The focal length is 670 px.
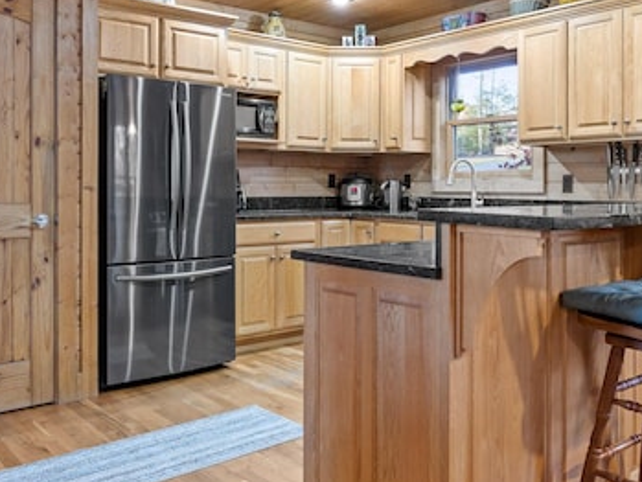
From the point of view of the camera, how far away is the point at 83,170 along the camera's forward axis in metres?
3.68

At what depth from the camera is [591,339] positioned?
1952 millimetres

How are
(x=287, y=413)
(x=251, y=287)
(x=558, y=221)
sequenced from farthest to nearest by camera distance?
(x=251, y=287)
(x=287, y=413)
(x=558, y=221)

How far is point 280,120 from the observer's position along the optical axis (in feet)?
16.2

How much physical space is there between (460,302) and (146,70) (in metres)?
3.06

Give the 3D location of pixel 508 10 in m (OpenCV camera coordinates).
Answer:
(1.30, -1.60, 4.47)

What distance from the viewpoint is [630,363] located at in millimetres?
2102

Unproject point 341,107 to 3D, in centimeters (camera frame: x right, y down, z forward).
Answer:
(16, -102, 513)

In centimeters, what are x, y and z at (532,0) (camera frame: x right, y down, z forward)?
(132, -150, 399)

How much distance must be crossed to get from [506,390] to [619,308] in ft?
1.18

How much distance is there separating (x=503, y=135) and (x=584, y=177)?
0.79 meters

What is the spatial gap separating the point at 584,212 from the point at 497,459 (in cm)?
67

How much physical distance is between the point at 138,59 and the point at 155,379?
1.84 m

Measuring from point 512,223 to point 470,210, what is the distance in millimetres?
155

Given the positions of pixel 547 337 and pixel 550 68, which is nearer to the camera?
pixel 547 337

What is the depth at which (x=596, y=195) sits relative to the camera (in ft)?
12.9

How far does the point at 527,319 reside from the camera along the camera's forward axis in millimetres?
1772

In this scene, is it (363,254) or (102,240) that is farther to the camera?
(102,240)

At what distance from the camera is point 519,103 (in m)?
4.01

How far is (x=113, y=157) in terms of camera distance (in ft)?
12.3

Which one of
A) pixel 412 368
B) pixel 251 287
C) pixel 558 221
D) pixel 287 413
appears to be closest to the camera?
pixel 558 221

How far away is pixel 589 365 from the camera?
6.41 feet

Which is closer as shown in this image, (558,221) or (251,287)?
(558,221)
